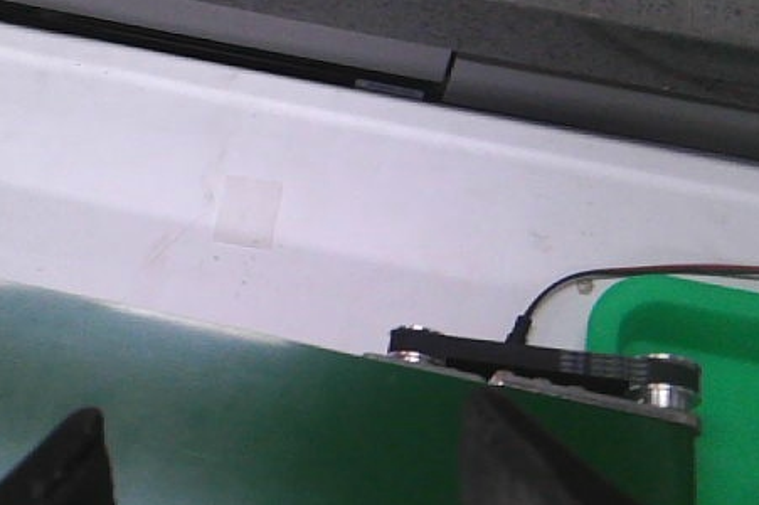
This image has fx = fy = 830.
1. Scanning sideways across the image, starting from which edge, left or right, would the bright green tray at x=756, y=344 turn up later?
left
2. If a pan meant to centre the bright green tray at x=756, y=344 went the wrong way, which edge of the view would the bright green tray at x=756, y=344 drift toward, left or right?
right
